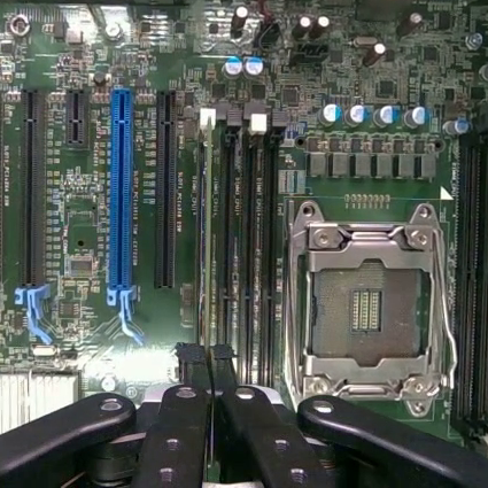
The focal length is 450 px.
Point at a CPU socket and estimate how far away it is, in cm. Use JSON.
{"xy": [368, 326], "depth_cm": 21.5}
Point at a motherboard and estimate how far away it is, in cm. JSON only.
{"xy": [209, 172], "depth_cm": 21.2}
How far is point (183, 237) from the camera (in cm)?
21.5
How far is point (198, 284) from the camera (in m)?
0.215
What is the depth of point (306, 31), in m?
0.209
